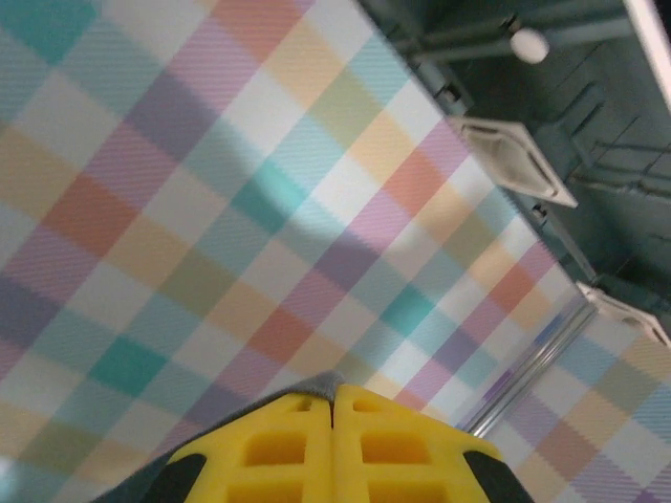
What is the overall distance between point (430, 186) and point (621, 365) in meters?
0.57

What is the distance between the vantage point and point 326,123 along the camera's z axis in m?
0.61

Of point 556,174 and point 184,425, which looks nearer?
point 184,425

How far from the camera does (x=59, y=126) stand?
0.50 m

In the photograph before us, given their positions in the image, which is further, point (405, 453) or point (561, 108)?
point (561, 108)

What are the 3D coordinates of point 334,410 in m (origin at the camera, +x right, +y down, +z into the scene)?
(0.001, 0.030, 0.077)

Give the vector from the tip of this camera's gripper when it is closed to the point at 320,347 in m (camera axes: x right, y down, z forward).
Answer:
(-0.017, 0.137, 0.658)

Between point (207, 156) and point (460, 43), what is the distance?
3.12 m

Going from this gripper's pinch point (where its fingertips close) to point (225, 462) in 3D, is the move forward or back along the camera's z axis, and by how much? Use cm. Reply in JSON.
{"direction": "back", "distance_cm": 3.1}

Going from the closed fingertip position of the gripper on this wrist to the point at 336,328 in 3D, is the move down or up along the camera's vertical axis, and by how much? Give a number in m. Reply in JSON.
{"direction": "down", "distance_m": 0.102}

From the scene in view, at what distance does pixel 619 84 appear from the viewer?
2.84 meters

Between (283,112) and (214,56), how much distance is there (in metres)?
0.12

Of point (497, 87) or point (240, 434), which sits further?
point (497, 87)

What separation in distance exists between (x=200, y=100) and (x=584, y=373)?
92.0 centimetres

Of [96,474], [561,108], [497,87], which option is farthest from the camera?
[497,87]

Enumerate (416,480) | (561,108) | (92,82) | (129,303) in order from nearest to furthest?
(416,480)
(92,82)
(129,303)
(561,108)

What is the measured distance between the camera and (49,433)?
0.64m

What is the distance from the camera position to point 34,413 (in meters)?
0.62

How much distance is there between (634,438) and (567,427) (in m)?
0.12

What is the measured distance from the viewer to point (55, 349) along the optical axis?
23.49 inches

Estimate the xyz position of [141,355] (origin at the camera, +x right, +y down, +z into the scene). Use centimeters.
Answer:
(-29.7, 16.2, 64.4)

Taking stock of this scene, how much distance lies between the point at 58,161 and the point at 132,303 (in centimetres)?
21.9

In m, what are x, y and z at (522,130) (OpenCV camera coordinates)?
(1.341, -0.851, 2.838)

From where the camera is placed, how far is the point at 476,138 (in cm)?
339.1

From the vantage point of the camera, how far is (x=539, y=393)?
92.6 centimetres

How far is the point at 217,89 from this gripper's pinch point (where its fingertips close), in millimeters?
542

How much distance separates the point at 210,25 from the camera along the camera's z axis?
1.702 ft
